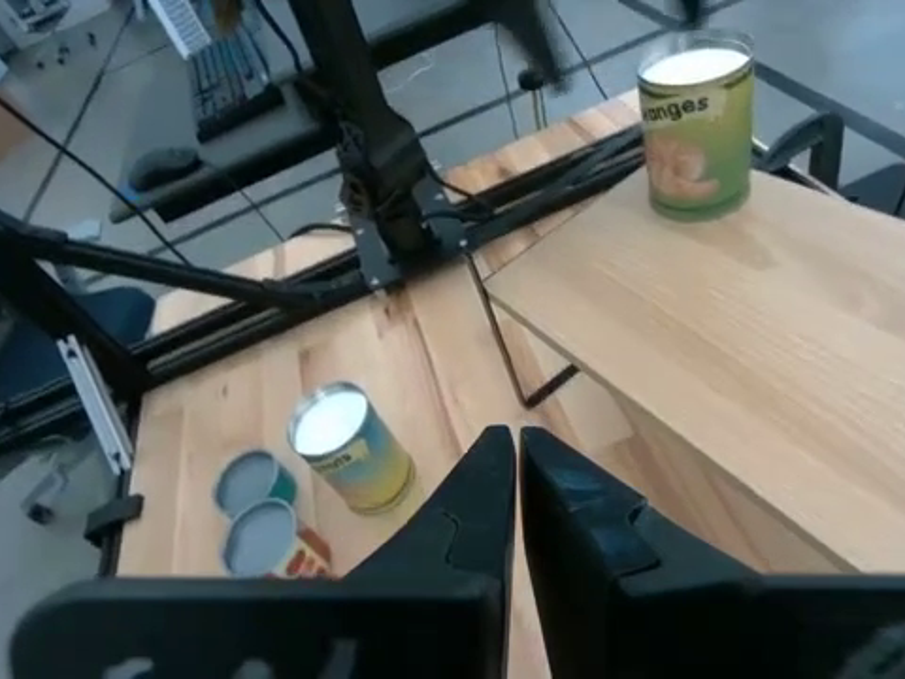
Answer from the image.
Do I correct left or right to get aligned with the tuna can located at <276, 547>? left
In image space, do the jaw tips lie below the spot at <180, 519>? no
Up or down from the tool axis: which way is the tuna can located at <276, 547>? down
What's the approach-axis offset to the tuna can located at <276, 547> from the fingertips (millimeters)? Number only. 276
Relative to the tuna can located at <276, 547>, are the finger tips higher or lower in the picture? higher
